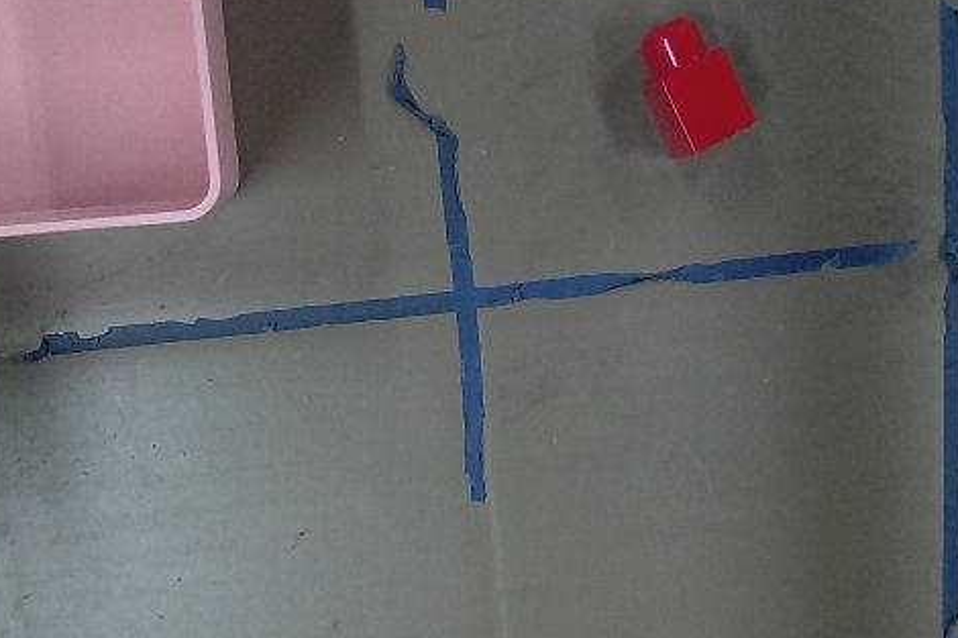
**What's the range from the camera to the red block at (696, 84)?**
It's 41.4 centimeters away.

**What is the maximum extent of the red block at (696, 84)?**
5.8 centimeters, roughly.

